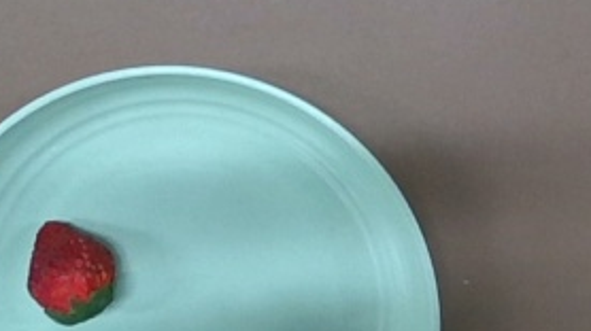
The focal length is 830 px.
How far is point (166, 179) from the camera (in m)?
0.321
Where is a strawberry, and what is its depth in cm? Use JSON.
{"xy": [69, 264], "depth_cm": 30.1}
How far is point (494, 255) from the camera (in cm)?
32.6
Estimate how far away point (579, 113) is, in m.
0.319
